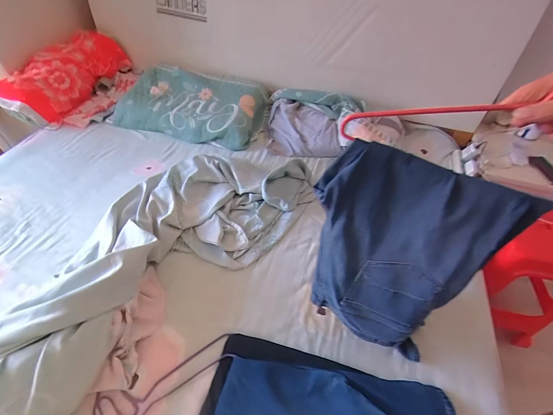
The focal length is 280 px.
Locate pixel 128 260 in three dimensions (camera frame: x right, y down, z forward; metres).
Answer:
(-0.347, 0.124, 0.662)

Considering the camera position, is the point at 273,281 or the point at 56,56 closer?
the point at 273,281

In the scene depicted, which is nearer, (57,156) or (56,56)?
(57,156)

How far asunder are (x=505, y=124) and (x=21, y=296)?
68.72 inches

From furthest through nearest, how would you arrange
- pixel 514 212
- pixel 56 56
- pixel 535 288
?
pixel 56 56, pixel 535 288, pixel 514 212

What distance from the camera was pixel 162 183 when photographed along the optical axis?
91.8 cm

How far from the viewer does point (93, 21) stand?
1343 millimetres

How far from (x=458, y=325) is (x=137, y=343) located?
2.571 ft

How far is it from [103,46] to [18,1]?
378 millimetres

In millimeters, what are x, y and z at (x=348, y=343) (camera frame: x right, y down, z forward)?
(174, 330, 689)

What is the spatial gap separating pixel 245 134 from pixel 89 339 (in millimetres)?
823

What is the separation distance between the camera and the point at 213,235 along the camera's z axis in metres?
0.84

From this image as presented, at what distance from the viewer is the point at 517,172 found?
1036 millimetres

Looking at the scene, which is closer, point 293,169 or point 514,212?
point 514,212

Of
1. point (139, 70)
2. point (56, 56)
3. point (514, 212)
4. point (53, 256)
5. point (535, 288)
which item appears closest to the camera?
point (514, 212)

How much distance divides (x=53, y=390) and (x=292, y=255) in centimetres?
58.4

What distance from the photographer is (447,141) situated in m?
1.16

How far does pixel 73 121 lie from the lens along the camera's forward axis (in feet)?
3.95

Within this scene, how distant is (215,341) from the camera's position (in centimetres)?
67.4

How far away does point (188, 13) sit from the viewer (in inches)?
46.09

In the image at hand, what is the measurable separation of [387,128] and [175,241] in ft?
2.90

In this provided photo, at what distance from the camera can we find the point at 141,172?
1.05 metres

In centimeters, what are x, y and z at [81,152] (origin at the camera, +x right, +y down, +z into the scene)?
(-74.9, -21.1, 108.9)
